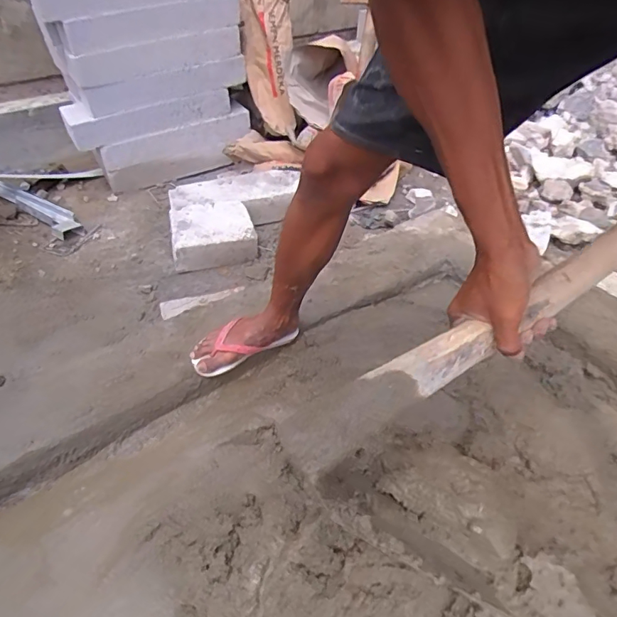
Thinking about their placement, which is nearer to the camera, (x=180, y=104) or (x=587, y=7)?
(x=587, y=7)

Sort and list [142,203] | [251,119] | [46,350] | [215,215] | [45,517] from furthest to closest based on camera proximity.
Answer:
[251,119] > [142,203] > [215,215] > [46,350] > [45,517]

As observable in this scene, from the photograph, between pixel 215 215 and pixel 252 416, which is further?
pixel 215 215

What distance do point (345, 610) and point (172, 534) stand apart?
1.040ft

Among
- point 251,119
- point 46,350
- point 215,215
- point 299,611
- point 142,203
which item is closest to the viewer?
point 299,611

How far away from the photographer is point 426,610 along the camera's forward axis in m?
0.618

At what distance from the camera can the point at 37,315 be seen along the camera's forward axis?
1.192m

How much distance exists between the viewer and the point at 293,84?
167.6 centimetres

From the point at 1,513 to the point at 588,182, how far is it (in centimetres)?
181.6

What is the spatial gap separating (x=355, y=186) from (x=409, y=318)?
1.802 feet

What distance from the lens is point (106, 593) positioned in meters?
0.724

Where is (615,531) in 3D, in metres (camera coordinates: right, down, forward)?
(0.494, 0.359, 0.789)

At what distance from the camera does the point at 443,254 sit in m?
1.282

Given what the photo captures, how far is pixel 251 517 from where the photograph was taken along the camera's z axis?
774 mm

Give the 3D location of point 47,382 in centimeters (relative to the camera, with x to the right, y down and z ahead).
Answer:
(-53.8, 15.2, 92.8)

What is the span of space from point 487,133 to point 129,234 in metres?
1.326

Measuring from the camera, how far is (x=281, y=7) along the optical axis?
5.443 feet

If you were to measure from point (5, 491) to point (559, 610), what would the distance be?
871 millimetres

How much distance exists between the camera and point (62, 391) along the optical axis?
0.899 meters

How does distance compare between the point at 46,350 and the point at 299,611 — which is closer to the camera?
the point at 299,611

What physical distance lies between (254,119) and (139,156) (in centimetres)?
48.7

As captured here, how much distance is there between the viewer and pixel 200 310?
3.515ft

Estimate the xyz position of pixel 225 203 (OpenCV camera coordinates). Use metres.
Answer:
(-0.260, -0.327, 1.437)
